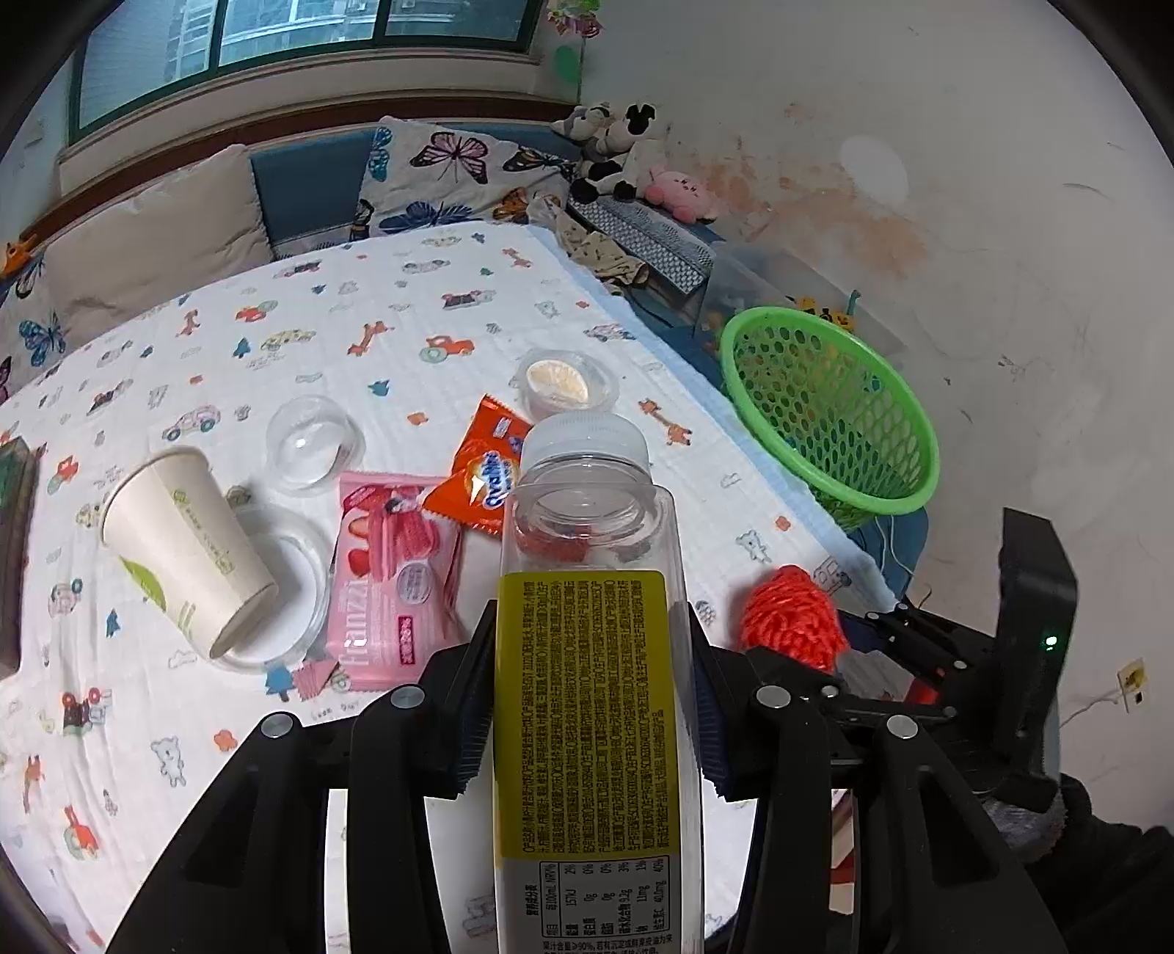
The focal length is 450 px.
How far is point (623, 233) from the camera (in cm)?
109.2
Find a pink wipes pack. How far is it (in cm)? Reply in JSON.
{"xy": [397, 555], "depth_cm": 19.7}
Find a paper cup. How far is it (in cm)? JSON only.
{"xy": [218, 594], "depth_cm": 13.9}
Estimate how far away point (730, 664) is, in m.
0.088
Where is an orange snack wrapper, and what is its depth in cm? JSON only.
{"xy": [486, 461], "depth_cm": 23.5}
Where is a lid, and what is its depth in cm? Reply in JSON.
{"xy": [577, 432], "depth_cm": 11.4}
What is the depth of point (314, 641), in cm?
18.9
